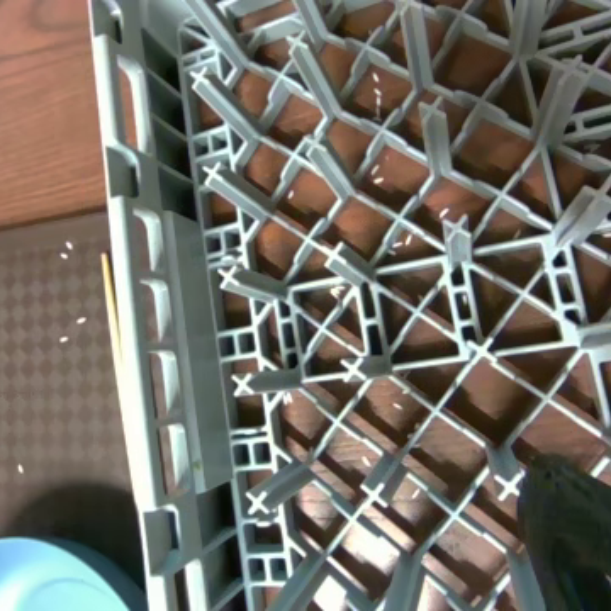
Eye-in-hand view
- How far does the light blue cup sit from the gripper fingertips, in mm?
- 364 millimeters
